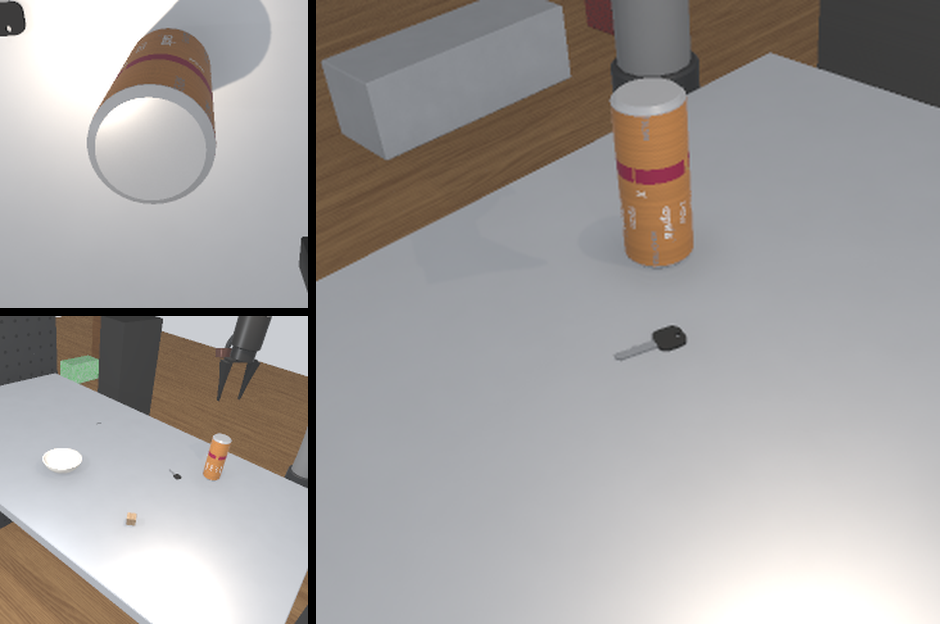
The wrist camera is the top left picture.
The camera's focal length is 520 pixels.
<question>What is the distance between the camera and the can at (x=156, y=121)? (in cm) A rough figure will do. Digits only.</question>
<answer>20</answer>
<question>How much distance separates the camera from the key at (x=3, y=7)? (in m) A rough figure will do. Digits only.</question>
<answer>0.32</answer>
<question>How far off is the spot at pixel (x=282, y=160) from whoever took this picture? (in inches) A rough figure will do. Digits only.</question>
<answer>14</answer>
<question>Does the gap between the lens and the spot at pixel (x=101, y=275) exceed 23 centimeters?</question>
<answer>yes</answer>
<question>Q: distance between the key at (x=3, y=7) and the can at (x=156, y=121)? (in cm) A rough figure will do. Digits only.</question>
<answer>17</answer>
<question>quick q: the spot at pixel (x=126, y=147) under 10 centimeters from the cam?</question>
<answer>no</answer>
